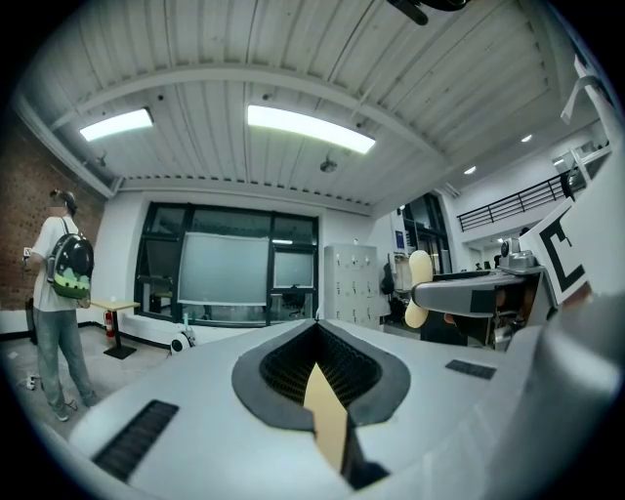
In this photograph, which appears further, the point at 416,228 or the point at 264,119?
the point at 416,228

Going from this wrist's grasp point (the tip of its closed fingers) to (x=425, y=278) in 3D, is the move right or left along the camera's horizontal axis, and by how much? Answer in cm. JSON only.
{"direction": "right", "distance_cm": 10.9}

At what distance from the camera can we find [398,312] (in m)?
2.682

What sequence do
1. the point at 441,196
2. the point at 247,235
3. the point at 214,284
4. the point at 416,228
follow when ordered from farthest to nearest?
the point at 441,196, the point at 416,228, the point at 247,235, the point at 214,284

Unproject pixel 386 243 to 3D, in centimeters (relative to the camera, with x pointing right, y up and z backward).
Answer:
(162.7, 12.1, -318.4)

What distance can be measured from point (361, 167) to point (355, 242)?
3.910 feet

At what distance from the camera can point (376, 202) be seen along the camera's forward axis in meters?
2.952

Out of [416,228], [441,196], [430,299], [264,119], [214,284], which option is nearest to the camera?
[430,299]

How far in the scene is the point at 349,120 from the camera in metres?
1.098

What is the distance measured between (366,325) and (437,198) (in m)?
6.614

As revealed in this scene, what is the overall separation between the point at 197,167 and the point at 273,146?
4.211 ft

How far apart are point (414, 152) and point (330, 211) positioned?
176.3cm

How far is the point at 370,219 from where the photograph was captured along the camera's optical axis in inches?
125.03

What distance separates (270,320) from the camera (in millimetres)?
2381

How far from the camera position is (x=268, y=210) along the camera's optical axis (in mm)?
2752

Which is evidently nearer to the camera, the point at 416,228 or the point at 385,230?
the point at 385,230

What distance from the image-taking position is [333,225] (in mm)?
2826

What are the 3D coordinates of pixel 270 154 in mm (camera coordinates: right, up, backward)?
(-589, 1260, -1730)

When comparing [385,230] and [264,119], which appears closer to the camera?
[264,119]

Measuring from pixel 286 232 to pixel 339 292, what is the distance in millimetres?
1510

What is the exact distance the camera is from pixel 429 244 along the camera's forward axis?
436.1 centimetres

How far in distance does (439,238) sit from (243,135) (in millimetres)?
6699

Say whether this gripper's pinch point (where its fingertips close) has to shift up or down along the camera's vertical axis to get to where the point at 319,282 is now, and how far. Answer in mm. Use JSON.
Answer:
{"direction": "down", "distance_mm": 574}

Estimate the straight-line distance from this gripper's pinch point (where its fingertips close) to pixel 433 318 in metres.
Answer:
1.435

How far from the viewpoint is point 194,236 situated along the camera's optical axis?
219.6cm

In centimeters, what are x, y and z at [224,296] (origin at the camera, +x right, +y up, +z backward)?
(-153.5, -80.3, -219.6)

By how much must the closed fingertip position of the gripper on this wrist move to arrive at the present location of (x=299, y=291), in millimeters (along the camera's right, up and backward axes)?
(-299, -731, -2528)
